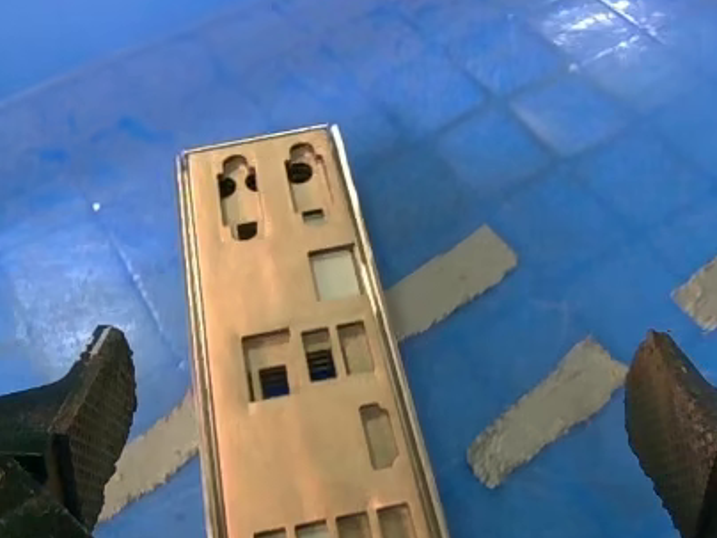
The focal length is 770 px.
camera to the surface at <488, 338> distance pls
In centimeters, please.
23.9 cm
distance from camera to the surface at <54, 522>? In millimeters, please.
96 mm
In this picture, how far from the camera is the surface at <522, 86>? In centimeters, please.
31.1 cm
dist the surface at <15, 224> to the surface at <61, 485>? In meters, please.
0.189 m
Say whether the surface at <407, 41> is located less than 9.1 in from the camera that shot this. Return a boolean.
false
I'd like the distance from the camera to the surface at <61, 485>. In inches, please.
4.6 in
